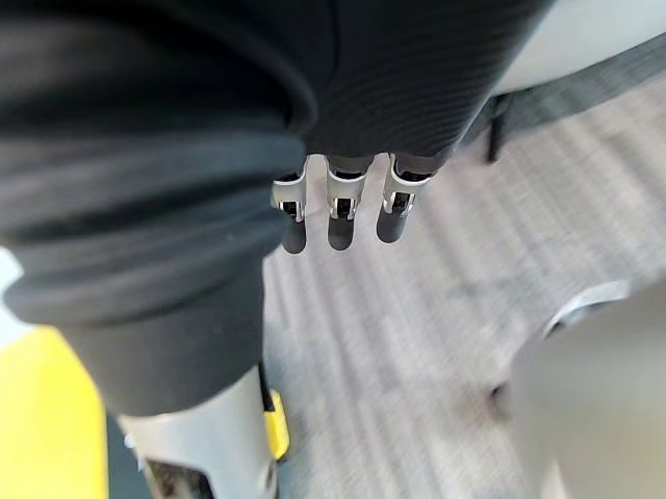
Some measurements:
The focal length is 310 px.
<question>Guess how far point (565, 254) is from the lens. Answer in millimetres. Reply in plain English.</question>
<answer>In camera coordinates, point (565, 254) has a depth of 528 mm.</answer>
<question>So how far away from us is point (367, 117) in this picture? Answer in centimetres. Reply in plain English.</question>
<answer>The distance from the camera to point (367, 117) is 6.9 cm.</answer>
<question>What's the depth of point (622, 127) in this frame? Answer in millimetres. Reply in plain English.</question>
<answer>Along the camera's viewing axis, point (622, 127) is 542 mm out.</answer>
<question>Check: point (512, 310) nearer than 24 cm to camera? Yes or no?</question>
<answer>No</answer>
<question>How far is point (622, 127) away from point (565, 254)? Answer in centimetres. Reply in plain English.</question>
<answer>Point (565, 254) lies at a distance from point (622, 127) of about 25.2 cm.</answer>
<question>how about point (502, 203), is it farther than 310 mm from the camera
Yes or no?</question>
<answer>Yes</answer>
